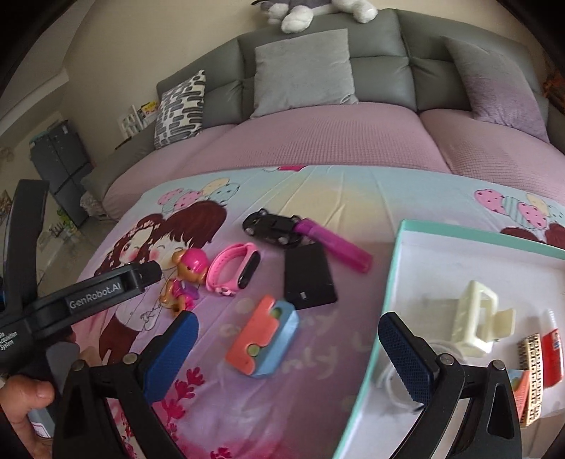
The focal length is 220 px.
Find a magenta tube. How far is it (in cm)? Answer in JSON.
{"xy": [334, 249], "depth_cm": 20.1}
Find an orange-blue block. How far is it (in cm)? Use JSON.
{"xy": [263, 337], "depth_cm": 16.3}
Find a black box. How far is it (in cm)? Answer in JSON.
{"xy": [309, 277], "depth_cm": 17.7}
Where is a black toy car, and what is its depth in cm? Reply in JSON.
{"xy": [273, 227], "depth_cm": 23.3}
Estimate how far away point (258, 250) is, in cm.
24.7
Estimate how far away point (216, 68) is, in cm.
79.7
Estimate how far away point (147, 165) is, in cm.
82.9
